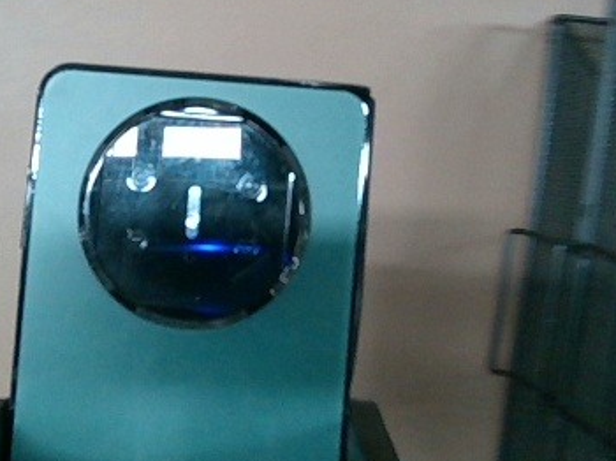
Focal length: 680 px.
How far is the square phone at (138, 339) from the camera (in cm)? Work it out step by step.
True span ~ 6.8 cm
Edge pixels: (18, 330), (351, 356)
Apparent span = sqrt((351 - 18)**2 + (356 - 330)**2) = 334 px
Distance = focal length * true span / apparent span = 680 * 6.8 / 334 = 13.8 cm
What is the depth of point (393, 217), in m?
0.421
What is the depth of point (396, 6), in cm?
41.8
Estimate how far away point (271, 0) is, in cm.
41.6
